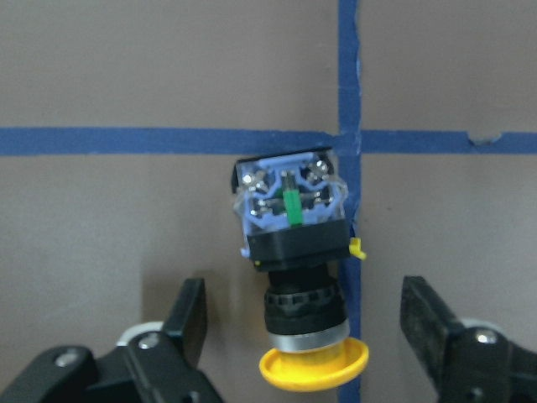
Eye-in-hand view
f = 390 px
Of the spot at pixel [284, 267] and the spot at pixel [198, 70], the spot at pixel [198, 70] is lower.
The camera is 15 centimeters above the table.
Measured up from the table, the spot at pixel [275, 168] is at 3 centimeters.
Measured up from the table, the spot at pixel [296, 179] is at 3 centimeters.
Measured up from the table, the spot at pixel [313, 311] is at 3 centimeters.
